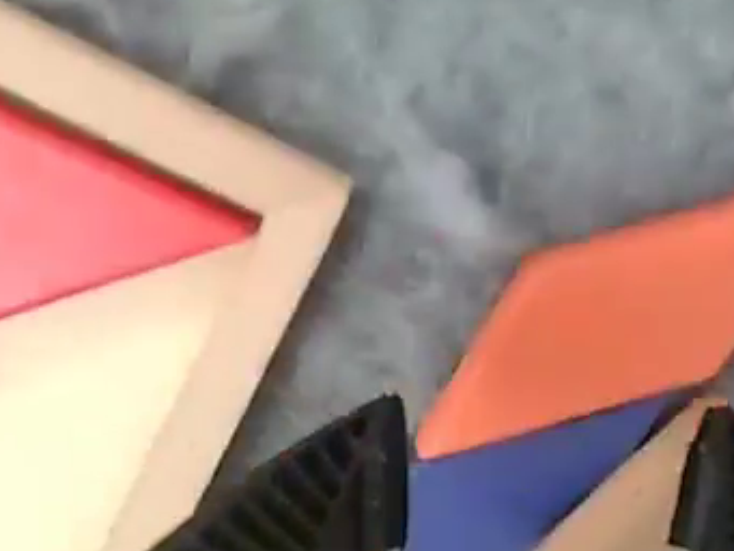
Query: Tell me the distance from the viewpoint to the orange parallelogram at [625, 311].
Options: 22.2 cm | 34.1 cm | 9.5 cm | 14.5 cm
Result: 14.5 cm
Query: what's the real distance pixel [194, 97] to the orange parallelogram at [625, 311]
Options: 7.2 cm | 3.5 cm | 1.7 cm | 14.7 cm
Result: 7.2 cm
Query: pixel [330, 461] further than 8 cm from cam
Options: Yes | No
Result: Yes
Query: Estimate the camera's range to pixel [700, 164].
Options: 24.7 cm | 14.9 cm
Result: 14.9 cm
